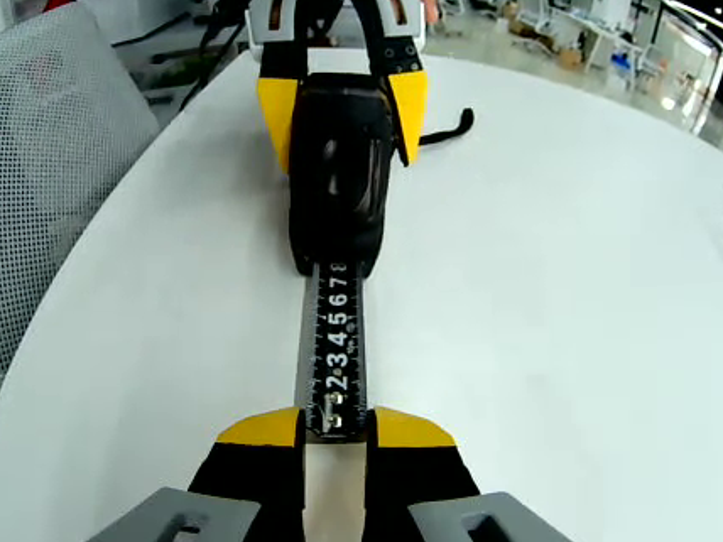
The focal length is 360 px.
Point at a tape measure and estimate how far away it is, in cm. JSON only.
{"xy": [338, 363], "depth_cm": 13.3}
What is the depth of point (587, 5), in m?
3.453
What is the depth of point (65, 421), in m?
0.113
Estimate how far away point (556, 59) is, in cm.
299.4
